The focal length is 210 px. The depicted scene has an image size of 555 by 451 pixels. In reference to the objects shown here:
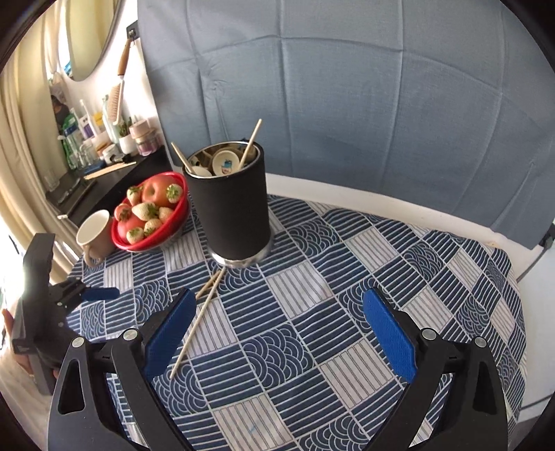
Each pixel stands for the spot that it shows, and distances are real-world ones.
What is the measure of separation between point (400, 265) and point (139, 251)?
433 mm

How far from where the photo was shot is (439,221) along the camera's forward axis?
371 millimetres

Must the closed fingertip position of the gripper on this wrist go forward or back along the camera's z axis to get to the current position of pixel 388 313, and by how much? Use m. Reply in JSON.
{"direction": "back", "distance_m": 0.046}

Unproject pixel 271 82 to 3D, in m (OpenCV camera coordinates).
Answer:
(-0.010, -0.274, 0.326)

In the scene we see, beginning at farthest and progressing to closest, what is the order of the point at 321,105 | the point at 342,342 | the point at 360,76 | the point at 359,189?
the point at 359,189
the point at 321,105
the point at 360,76
the point at 342,342

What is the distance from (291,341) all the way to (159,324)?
0.690 ft

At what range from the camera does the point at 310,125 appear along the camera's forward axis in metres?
0.37

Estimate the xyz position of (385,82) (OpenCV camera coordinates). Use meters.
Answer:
(0.180, -0.245, 0.256)

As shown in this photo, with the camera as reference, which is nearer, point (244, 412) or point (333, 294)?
point (244, 412)

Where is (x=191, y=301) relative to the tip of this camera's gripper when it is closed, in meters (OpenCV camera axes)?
(-0.047, 0.002, -0.025)

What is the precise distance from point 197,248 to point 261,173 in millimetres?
185

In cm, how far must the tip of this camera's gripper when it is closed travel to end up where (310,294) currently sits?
17.5

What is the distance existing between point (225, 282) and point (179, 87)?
454 mm

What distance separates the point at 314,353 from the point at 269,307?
0.09m

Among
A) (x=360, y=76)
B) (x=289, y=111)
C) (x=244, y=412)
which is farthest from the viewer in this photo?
(x=289, y=111)

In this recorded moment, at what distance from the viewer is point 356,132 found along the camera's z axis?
13.52 inches

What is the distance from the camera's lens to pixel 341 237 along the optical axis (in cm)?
35.9

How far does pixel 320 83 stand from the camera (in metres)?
0.30

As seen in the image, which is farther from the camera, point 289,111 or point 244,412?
point 289,111

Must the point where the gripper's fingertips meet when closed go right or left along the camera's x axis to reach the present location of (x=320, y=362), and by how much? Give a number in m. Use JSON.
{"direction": "right", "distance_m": 0.053}

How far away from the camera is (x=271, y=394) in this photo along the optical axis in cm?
19.8

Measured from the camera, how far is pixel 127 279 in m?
0.31

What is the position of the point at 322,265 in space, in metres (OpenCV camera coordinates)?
(0.069, 0.053, 0.320)

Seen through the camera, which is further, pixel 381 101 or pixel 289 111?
pixel 289 111

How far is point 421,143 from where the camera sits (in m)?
0.30

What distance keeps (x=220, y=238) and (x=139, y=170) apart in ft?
1.30

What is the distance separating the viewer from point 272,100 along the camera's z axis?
0.35 meters
